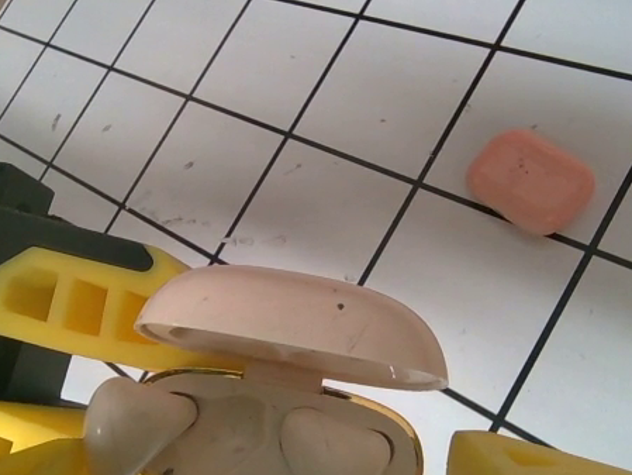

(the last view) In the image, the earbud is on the left.
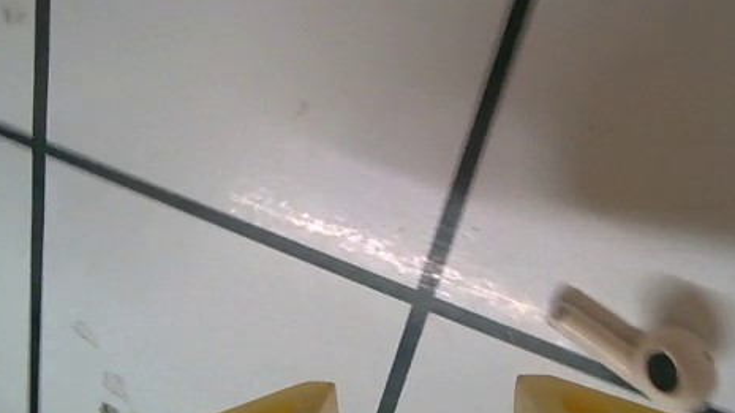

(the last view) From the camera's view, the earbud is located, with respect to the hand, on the right.
